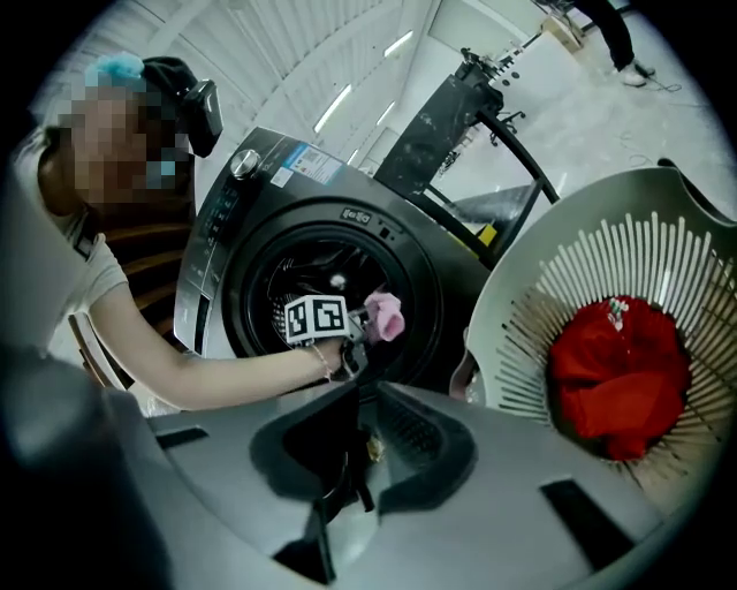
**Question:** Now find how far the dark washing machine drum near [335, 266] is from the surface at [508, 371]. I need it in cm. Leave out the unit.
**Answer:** 73.9

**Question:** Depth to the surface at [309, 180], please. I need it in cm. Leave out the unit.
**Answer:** 28.7

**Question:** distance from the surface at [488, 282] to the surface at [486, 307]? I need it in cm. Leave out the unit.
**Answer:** 3.5

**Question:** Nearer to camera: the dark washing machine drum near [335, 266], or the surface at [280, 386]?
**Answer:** surface at [280, 386]

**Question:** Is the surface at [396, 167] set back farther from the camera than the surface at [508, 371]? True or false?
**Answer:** True

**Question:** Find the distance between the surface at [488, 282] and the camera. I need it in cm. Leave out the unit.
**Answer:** 22.1

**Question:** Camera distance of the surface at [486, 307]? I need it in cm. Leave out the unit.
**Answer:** 22.3

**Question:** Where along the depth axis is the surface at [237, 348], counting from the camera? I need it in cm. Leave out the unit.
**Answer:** 33.9

